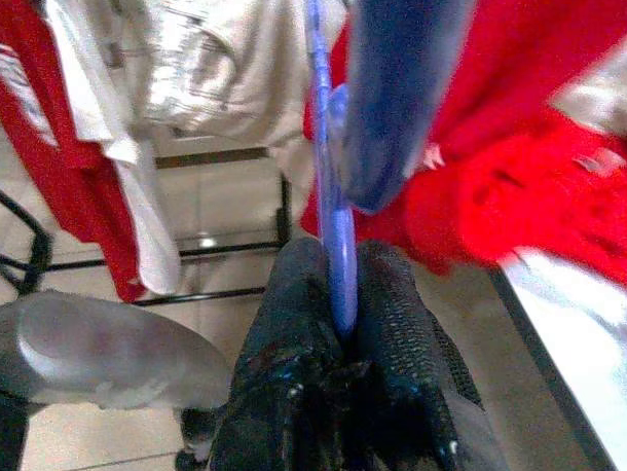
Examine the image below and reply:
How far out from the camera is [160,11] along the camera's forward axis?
47.7 centimetres

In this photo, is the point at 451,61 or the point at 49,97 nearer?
the point at 451,61

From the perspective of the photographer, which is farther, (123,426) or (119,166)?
(123,426)

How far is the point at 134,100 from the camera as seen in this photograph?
53.7 centimetres

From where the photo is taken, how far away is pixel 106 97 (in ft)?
1.653

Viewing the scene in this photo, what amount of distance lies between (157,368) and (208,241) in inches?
26.41

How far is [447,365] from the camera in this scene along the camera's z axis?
0.061 m

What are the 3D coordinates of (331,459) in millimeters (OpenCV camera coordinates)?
(2, 31, 58)

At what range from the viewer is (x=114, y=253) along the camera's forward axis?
0.732m

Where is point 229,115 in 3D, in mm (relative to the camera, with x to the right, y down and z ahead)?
(-118, -167, 577)

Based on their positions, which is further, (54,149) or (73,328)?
(54,149)

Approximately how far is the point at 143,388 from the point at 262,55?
0.416m

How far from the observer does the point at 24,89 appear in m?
0.508

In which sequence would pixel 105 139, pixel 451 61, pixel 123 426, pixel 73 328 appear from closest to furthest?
pixel 451 61 → pixel 73 328 → pixel 105 139 → pixel 123 426

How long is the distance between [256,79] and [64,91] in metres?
0.233

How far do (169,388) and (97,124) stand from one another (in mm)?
337

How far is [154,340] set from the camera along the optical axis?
457mm

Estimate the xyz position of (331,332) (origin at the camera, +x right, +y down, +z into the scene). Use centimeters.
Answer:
(0.3, 1.5, 6.4)

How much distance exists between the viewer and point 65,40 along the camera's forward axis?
453mm

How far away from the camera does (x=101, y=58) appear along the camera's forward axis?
0.488 metres

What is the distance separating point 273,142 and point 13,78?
343 millimetres

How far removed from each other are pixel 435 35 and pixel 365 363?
49 mm

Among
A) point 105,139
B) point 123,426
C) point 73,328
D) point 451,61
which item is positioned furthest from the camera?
point 123,426
